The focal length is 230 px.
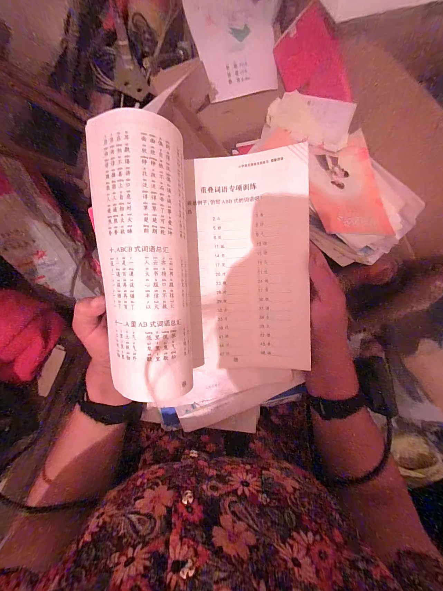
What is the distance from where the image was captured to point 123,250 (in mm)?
209

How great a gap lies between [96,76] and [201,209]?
0.541 meters

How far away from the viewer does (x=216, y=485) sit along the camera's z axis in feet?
0.704

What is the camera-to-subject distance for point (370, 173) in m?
0.526

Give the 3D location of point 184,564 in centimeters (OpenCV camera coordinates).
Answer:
(-2.5, 18.5, 16.1)

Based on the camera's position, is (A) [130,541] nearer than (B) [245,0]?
Yes

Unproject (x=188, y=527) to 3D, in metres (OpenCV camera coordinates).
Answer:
(-0.026, 0.183, 0.185)

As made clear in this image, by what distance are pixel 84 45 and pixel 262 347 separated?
753mm

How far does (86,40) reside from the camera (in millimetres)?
521

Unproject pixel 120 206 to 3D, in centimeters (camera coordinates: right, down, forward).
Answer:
(-9.0, -7.9, 20.7)

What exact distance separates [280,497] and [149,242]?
0.847 ft

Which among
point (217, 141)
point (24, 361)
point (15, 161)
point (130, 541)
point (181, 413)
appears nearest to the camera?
point (130, 541)

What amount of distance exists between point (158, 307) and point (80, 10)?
0.730m

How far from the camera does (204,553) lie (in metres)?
0.169

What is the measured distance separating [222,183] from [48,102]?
481mm

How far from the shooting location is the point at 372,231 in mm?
466

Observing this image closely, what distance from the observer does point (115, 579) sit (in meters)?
0.159

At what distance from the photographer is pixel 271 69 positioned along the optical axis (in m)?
0.540

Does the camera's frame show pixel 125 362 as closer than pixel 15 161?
Yes

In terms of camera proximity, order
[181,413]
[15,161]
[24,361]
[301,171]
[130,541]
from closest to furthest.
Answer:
[130,541]
[301,171]
[181,413]
[15,161]
[24,361]

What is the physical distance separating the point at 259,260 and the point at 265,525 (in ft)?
0.811

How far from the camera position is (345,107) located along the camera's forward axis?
50.8 centimetres

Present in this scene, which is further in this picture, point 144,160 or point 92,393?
point 92,393
